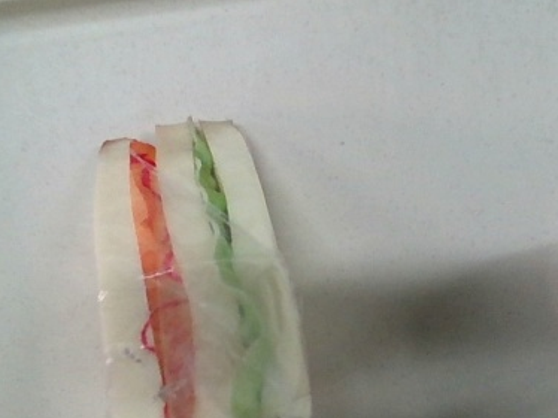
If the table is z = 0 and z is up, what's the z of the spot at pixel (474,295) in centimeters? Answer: approx. 0.0 cm
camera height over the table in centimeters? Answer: approx. 19.9 cm
